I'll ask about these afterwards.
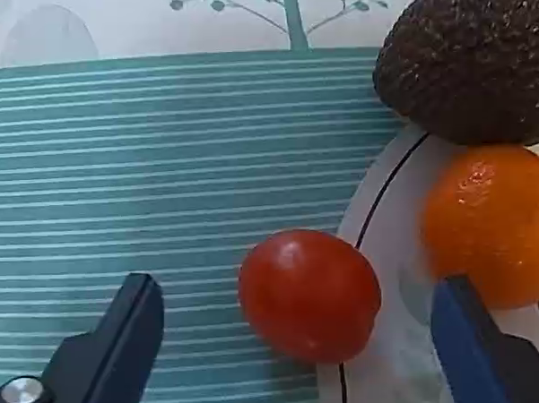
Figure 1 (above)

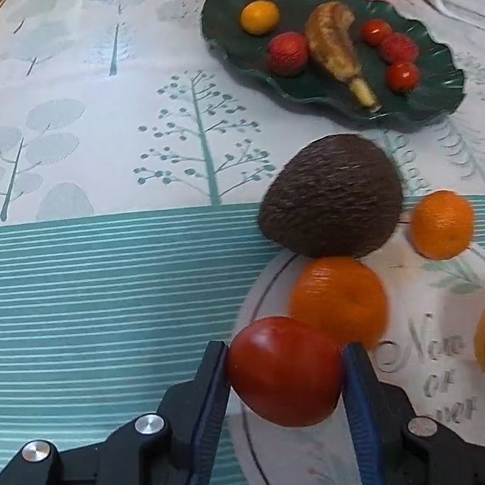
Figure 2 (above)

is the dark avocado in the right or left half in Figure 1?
right
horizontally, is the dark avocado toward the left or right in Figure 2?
right
